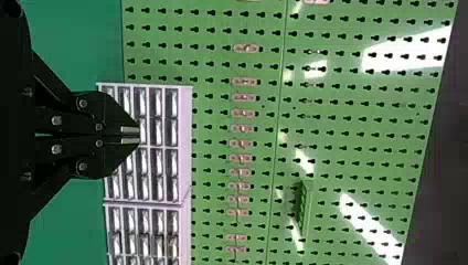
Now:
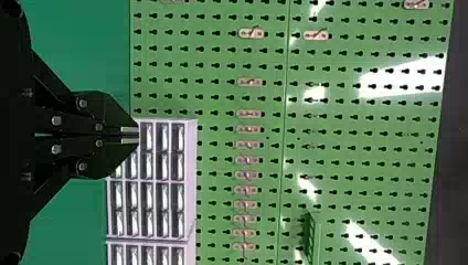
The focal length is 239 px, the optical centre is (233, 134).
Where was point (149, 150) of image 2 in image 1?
[143, 116]
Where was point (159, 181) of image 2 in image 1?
[153, 147]
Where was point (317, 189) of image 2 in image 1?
[310, 158]
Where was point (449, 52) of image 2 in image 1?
[456, 19]
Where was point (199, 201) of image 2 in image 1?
[194, 168]
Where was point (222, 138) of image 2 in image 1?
[217, 106]
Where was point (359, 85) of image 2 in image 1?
[358, 53]
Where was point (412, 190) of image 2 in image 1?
[404, 161]
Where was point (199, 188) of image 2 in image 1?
[194, 155]
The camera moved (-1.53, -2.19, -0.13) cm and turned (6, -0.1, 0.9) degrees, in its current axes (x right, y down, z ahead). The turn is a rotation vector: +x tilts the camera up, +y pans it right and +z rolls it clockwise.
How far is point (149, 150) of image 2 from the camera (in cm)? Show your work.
In image 1: (143, 116)
Lens distortion: small
Without the rotation = (143, 116) rotated by (-6, 0.1, -0.9) degrees = (144, 142)
Parallax in y = 142 - 150 = -8 px, too small to triangulate
Estimated depth: about 62.3 cm
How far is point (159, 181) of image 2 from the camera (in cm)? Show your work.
In image 1: (153, 147)
Lens distortion: small
Without the rotation = (153, 147) rotated by (-6, 0.1, -0.9) degrees = (153, 174)
Parallax in y = 174 - 181 = -7 px, too small to triangulate
Estimated depth: about 63.3 cm
